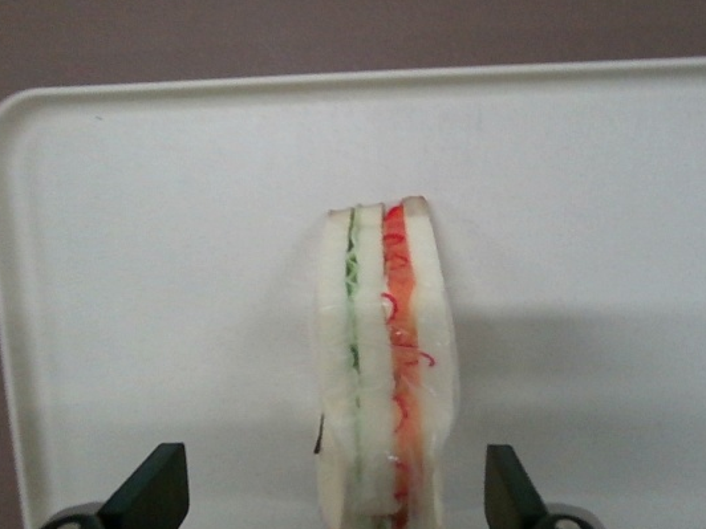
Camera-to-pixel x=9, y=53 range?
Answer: The camera's distance to pixel x=9, y=53 comes out to 0.26 m.
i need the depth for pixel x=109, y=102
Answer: From the viewpoint of this photo, pixel x=109, y=102 is 0.25 m away.
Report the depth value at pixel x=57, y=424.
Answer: Pixel x=57, y=424 lies at roughly 0.27 m from the camera.
